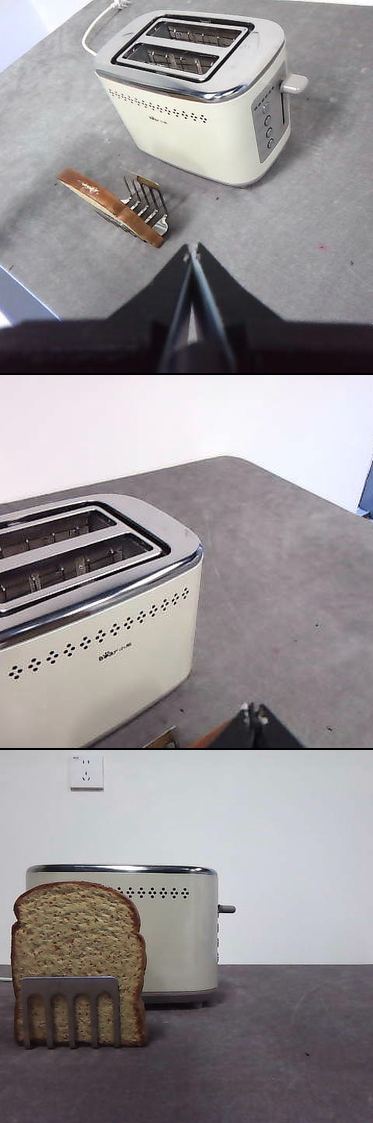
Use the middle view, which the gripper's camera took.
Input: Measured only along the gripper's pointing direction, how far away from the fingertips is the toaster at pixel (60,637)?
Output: Approximately 20 centimeters.
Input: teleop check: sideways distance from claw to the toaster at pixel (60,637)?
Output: Something like 14 centimeters left.
